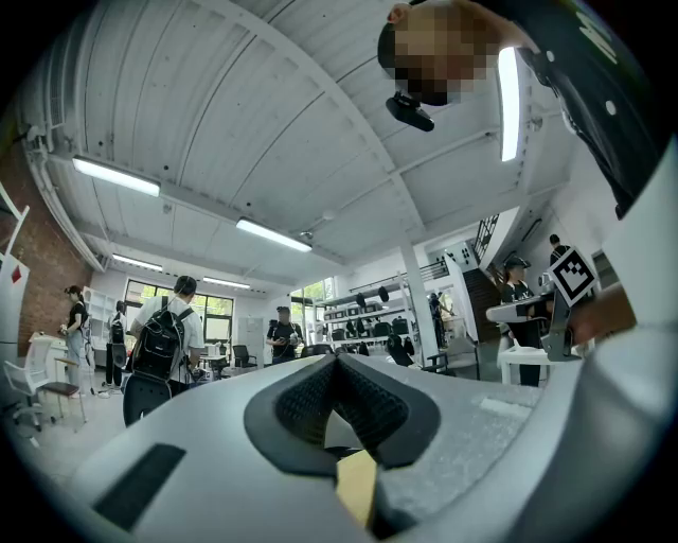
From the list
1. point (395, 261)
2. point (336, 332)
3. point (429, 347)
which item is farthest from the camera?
point (395, 261)

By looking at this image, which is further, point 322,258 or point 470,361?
point 322,258

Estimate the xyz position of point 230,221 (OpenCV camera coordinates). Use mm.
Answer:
(-1628, -776, 2023)

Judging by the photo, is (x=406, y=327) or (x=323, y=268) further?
(x=323, y=268)

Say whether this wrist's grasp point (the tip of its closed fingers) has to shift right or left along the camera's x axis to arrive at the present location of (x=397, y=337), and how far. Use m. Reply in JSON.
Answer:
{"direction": "right", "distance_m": 0.796}

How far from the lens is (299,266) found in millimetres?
4260

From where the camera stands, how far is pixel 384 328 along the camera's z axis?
2.950 m

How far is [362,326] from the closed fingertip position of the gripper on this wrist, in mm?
2894

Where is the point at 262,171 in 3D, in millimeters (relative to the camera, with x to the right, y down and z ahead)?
(-952, -1244, 1629)

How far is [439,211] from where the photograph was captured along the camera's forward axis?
2613 millimetres

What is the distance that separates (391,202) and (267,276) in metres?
3.848

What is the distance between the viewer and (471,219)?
8.082ft

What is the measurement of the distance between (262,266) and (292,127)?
11.385 ft

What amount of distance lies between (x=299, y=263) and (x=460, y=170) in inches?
151.24

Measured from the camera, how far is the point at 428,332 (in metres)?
2.576

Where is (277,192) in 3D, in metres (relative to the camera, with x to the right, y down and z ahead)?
(-0.873, -1.115, 1.968)

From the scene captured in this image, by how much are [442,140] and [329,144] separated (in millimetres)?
1325

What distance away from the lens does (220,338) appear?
4560mm

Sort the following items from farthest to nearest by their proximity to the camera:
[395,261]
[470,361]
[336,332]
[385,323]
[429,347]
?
1. [395,261]
2. [336,332]
3. [385,323]
4. [429,347]
5. [470,361]

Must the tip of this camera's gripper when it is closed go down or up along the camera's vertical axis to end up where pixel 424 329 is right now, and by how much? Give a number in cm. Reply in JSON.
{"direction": "down", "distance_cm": 95.8}

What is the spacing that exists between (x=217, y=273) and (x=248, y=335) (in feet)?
8.023

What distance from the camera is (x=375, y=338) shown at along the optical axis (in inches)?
102.03

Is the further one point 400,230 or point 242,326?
point 242,326

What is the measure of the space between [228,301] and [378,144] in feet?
20.313

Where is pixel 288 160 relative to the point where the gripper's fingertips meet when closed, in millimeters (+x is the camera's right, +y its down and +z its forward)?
(-608, -1359, 1461)

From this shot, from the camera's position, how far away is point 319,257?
11.522ft

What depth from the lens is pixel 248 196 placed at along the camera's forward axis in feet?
6.355
